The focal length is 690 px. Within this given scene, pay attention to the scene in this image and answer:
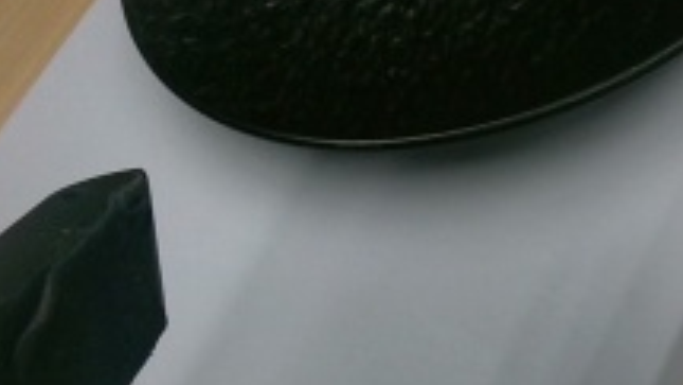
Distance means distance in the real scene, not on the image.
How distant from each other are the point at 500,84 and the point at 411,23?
0.128ft

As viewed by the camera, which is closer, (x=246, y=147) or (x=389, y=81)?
(x=389, y=81)

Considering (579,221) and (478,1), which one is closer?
(579,221)

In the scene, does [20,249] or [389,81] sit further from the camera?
[389,81]

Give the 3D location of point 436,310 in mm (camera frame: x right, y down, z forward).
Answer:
(23, 28, 161)

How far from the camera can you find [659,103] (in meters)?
0.164

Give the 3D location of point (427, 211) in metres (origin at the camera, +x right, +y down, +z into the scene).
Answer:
(0.022, 0.005, 0.175)

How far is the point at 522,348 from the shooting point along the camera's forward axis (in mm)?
149

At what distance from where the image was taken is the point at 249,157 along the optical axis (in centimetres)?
20.6

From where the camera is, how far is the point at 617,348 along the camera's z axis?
14.1 cm

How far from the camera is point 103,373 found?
83 mm

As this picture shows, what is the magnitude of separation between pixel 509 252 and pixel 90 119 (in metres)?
0.153

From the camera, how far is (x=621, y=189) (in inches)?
6.18

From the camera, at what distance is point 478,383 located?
149mm

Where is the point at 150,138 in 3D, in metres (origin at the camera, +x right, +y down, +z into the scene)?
(-0.060, -0.017, 0.226)

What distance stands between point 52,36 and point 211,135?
11.2cm

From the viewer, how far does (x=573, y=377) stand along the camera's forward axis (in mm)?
142

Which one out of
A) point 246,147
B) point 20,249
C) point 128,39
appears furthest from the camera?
point 128,39

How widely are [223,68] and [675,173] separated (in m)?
0.119

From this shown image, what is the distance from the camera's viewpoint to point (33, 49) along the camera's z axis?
0.945 feet

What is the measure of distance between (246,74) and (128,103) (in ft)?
0.212

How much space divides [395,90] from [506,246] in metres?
0.047

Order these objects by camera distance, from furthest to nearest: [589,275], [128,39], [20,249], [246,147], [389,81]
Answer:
[128,39]
[246,147]
[389,81]
[589,275]
[20,249]
